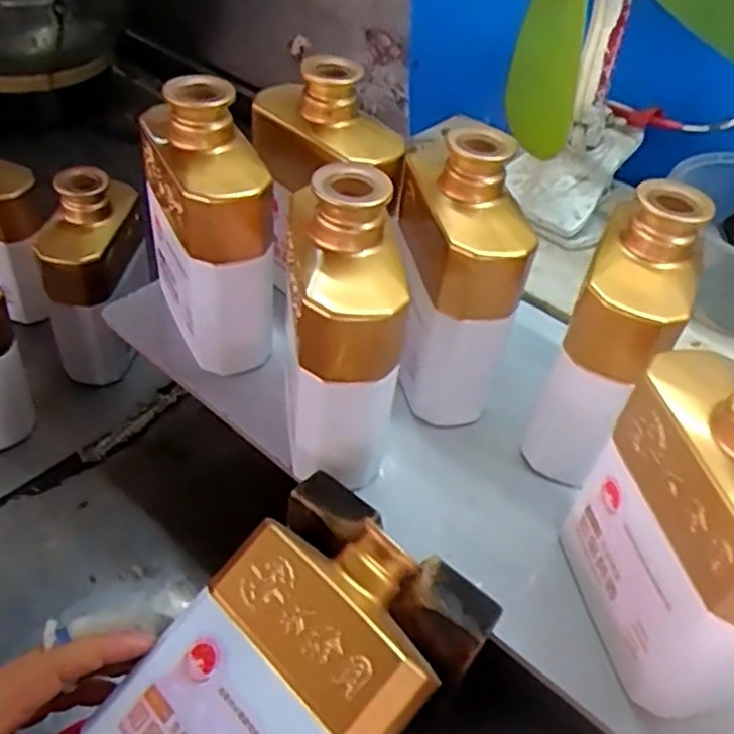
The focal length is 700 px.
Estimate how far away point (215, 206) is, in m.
0.411
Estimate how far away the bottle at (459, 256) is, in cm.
42.2
